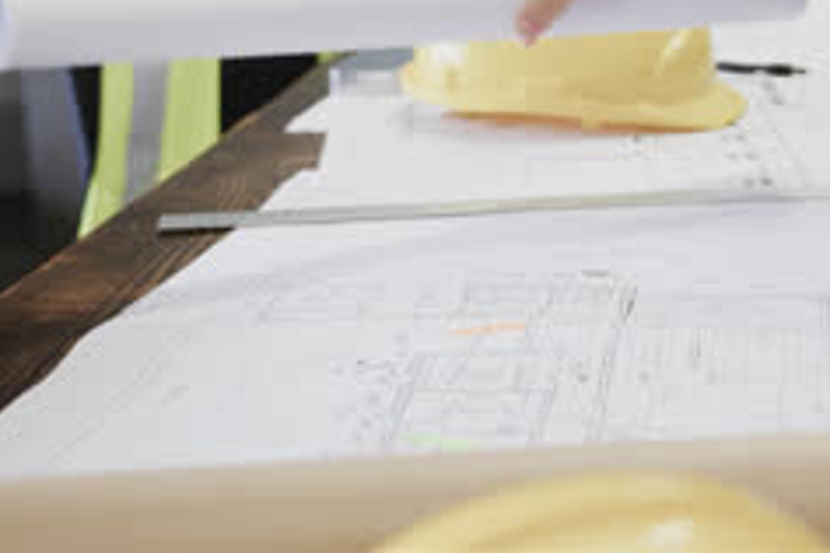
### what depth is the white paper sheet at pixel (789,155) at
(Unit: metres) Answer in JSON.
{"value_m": 1.72}

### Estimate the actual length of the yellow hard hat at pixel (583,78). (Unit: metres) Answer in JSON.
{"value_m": 0.26}

